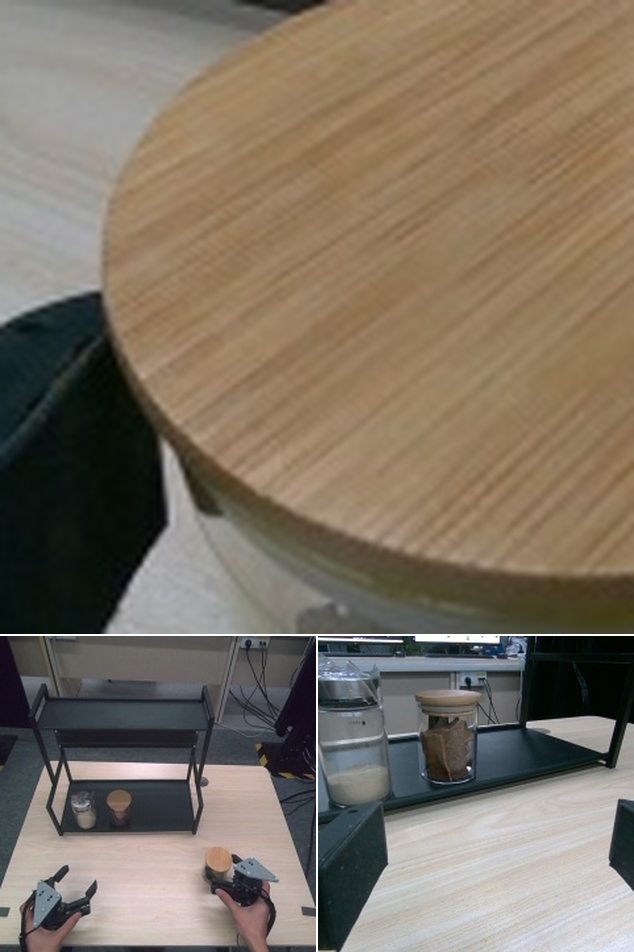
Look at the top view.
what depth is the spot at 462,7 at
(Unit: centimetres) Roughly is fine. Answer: 9cm
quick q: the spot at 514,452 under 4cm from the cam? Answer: no
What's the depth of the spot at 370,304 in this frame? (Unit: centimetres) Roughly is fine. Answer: 8cm
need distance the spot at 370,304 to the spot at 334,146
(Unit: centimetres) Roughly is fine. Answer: 2cm
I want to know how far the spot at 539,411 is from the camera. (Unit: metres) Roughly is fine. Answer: 0.07m
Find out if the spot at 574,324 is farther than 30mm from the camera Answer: yes
